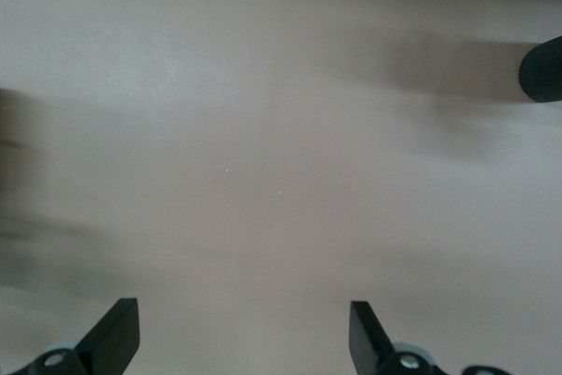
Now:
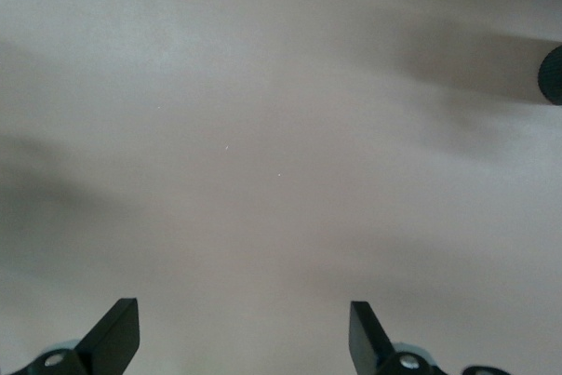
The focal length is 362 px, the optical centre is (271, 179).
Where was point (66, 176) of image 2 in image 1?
[74, 210]
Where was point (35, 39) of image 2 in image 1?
[39, 83]
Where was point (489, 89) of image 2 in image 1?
[474, 93]
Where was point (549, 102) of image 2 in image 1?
[532, 101]
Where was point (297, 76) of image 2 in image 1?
[288, 97]
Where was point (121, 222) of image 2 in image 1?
[129, 251]
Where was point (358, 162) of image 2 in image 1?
[355, 173]
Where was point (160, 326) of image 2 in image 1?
[174, 352]
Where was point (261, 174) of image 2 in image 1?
[262, 193]
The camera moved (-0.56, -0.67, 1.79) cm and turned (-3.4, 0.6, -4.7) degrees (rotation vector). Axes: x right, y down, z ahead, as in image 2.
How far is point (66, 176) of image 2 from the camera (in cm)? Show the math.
Same point in image 1: (74, 210)
Lens distortion: small
Without the rotation = (74, 210) rotated by (3.4, -0.6, 4.7) degrees = (68, 172)
Shift in y = 172 - 176 = -4 px, too small to triangulate
Estimated depth ≈ 62.2 cm
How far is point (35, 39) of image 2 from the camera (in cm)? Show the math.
Same point in image 1: (39, 83)
Lens distortion: small
Without the rotation = (39, 83) rotated by (3.4, -0.6, 4.7) degrees = (39, 39)
Shift in x = 39 - 35 = 4 px, too small to triangulate
Estimated depth ≈ 58.5 cm
